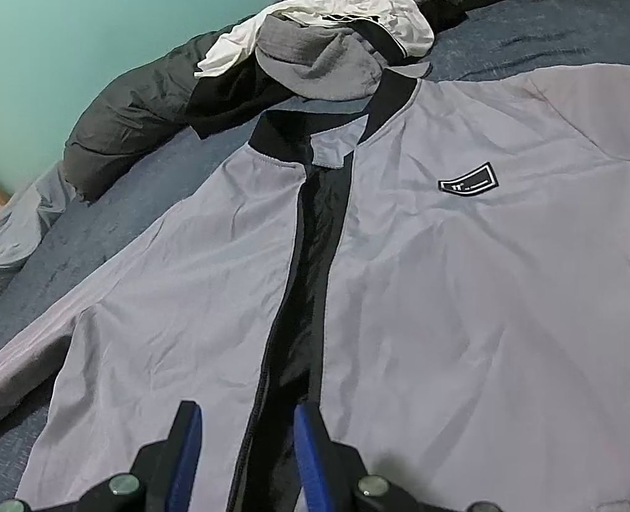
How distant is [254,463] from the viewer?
6.56 inches

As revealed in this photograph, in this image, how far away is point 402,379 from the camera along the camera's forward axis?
0.16m

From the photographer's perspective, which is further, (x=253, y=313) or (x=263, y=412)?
(x=253, y=313)

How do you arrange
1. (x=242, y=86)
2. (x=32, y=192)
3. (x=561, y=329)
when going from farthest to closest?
(x=32, y=192)
(x=242, y=86)
(x=561, y=329)

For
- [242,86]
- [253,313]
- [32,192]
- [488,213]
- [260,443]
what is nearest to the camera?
[260,443]

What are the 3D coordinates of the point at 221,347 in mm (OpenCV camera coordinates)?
(-60, 59, 238)

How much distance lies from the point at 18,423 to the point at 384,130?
1.670ft

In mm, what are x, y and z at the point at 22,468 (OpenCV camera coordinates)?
(-287, 205, 256)

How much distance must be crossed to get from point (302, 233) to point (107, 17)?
1.21 metres

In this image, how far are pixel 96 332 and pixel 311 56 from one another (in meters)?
0.54

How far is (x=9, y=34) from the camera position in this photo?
938mm

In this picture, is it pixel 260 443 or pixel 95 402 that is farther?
pixel 95 402

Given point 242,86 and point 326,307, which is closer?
point 326,307

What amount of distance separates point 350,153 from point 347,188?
2.49 inches

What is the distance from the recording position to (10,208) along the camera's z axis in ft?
3.90

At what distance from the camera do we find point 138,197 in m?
0.67

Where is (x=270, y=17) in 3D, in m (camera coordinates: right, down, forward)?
(-0.059, -0.436, 0.599)

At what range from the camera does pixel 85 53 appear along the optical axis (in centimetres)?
103.9

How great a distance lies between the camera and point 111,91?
861mm

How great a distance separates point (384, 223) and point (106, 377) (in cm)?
24.9

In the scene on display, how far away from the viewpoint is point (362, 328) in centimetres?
19.4

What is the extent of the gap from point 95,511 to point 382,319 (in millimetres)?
158

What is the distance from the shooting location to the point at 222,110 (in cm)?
68.8
